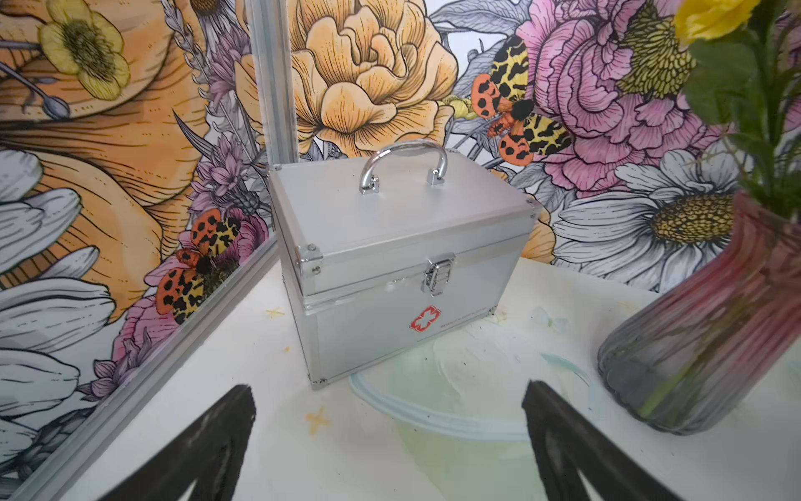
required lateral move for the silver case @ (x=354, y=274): left
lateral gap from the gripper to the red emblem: right: 4.0 cm
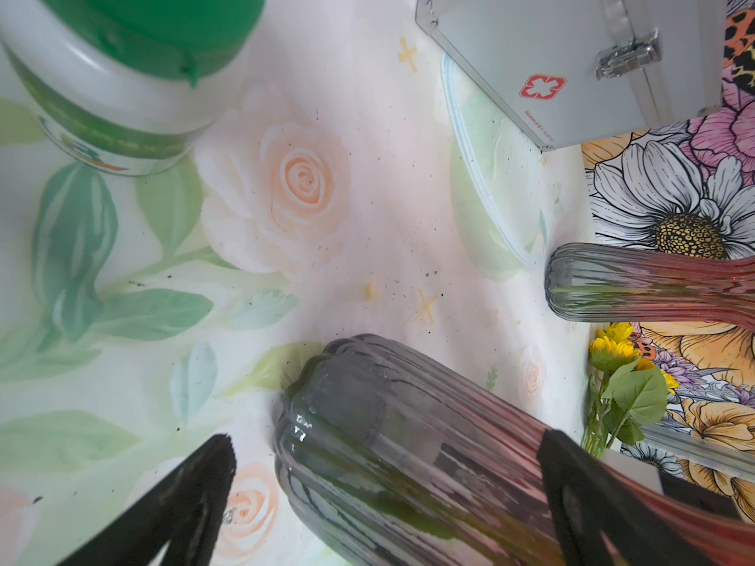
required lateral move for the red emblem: right
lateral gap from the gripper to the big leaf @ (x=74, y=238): left: 12.1 cm
